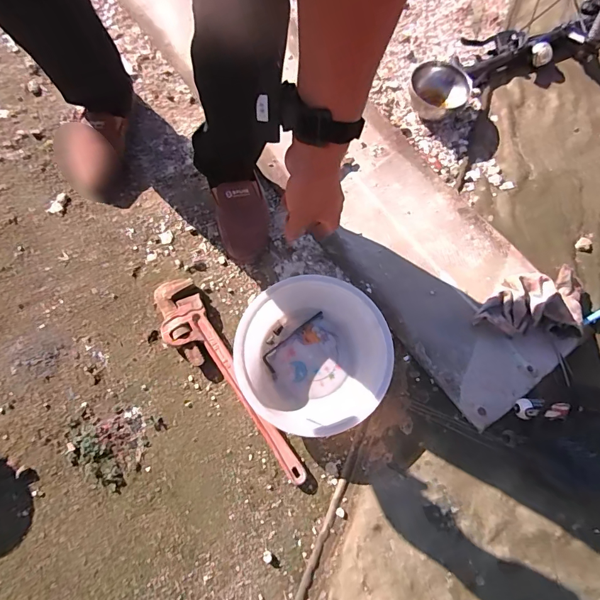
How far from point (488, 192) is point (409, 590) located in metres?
0.718

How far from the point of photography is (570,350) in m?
0.670

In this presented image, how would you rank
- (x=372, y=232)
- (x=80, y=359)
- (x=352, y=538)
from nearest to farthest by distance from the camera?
(x=352, y=538)
(x=80, y=359)
(x=372, y=232)

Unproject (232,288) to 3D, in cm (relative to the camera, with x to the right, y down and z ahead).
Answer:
(-12.6, -2.2, 71.5)

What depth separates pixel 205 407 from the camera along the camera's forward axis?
0.650 meters

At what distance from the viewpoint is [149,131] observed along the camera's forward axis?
78.8cm

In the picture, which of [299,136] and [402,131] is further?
[402,131]

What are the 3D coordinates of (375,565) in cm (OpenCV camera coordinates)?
(11.4, 39.9, 57.9)

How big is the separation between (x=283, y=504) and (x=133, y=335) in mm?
378

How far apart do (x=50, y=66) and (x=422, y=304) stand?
708 mm

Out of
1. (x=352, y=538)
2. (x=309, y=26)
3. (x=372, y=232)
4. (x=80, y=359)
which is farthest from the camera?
(x=372, y=232)

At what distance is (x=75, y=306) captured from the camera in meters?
0.683

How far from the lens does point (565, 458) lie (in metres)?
0.611

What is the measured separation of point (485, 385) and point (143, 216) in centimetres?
69.1

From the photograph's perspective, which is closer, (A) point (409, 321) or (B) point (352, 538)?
(B) point (352, 538)

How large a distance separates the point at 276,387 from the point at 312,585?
297 millimetres

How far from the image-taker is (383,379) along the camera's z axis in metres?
0.619

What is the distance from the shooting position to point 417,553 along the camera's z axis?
583 millimetres

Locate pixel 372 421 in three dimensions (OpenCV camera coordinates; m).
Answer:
(0.122, 0.206, 0.649)

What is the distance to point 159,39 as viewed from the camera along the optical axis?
854 mm

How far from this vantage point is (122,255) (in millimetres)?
707

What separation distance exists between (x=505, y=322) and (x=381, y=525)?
39.3 centimetres
